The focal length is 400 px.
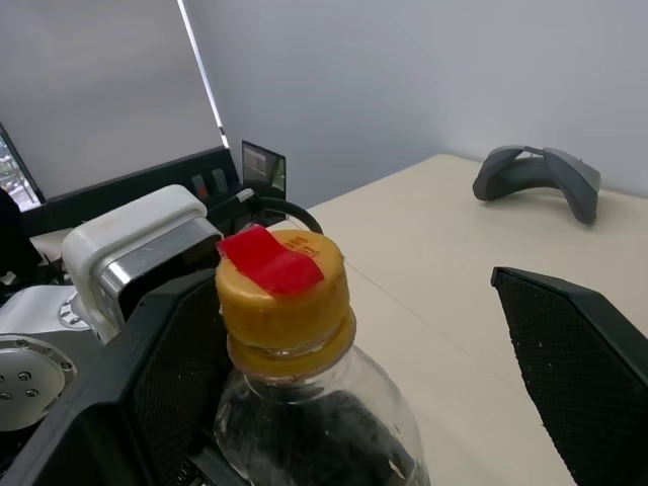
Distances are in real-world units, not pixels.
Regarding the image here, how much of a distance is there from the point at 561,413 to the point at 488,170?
578 millimetres

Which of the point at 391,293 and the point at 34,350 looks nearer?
the point at 34,350

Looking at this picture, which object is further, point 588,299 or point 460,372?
point 460,372

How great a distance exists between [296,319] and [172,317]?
0.022 metres

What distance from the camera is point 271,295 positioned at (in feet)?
0.234

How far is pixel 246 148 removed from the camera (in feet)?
3.302

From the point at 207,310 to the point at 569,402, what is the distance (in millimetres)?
73

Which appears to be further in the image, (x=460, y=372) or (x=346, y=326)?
(x=460, y=372)

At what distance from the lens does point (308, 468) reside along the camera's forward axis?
0.311 ft

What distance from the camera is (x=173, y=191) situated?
13.3cm

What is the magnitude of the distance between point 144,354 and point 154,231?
0.069m

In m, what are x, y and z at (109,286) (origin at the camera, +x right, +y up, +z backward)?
(-0.060, -0.012, -0.112)

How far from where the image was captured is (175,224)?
127 mm

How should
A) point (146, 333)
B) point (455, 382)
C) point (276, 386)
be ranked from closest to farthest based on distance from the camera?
point (146, 333)
point (276, 386)
point (455, 382)

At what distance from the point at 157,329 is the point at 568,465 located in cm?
8.0

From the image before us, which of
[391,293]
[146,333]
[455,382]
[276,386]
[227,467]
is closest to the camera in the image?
[146,333]

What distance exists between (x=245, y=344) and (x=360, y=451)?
4.3 cm

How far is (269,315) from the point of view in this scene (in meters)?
0.072

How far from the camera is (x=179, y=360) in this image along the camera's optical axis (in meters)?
0.071

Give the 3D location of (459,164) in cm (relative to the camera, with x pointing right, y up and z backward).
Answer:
(27.7, 15.6, -78.8)

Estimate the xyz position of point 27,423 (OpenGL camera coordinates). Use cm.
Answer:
(-18.0, -11.1, -23.8)

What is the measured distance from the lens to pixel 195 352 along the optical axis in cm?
7.8

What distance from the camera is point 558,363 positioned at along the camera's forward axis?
76mm
